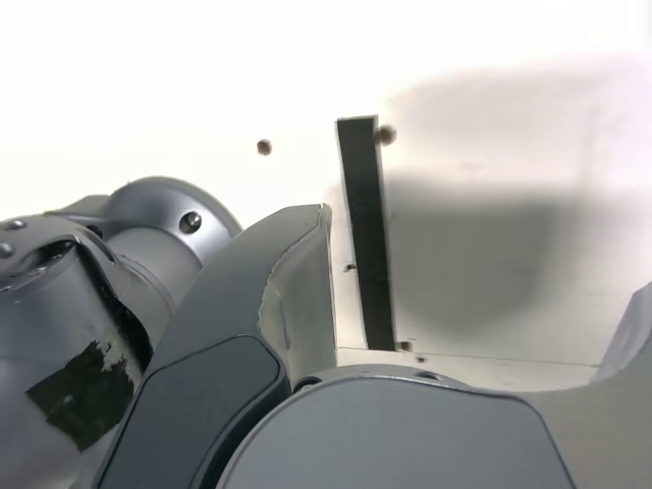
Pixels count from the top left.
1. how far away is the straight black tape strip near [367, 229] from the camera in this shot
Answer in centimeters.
The distance between the lens and the straight black tape strip near [367, 229] is 22.1 cm.
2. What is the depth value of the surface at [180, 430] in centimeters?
The camera depth at the surface at [180, 430] is 6.1 cm.
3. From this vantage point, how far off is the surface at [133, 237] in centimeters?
The distance between the camera and the surface at [133, 237] comes out to 21.6 cm.
